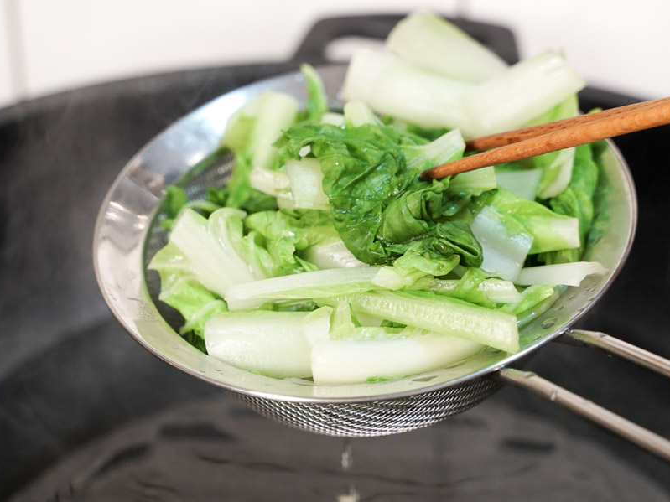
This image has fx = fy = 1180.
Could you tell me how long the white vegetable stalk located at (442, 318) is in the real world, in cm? It measures roughly 4.6 cm.
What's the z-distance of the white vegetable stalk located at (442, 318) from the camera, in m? Maybe 0.314 m.
